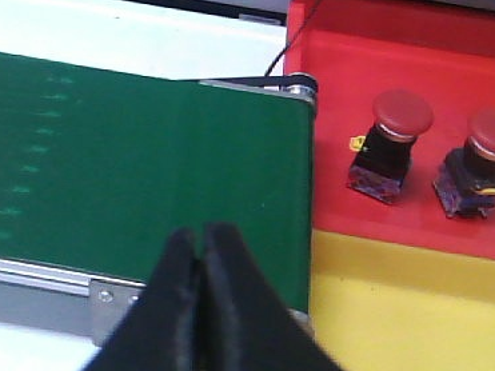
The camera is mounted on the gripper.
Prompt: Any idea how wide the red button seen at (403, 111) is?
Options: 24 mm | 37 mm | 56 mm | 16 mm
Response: 37 mm

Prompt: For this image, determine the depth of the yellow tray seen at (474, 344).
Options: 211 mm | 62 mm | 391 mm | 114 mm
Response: 391 mm

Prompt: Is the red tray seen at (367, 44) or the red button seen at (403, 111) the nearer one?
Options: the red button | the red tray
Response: the red button

